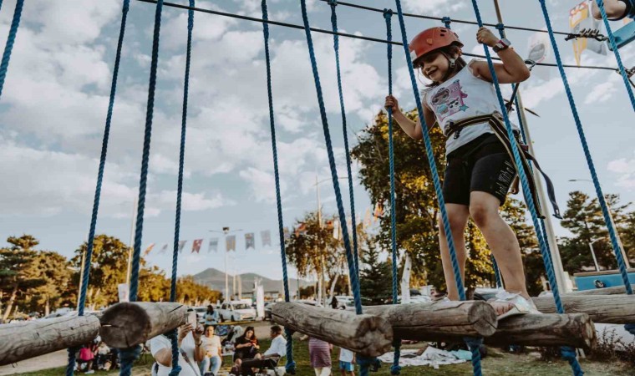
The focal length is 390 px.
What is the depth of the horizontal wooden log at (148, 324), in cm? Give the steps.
Opposite edges: (99, 320), (187, 320)
True size ≈ 28.1 cm
Size in the image = 187 - 99 = 88 px
Depth = focal length * true size / size in the image = 390 * 28.1 / 88 = 124.5 cm
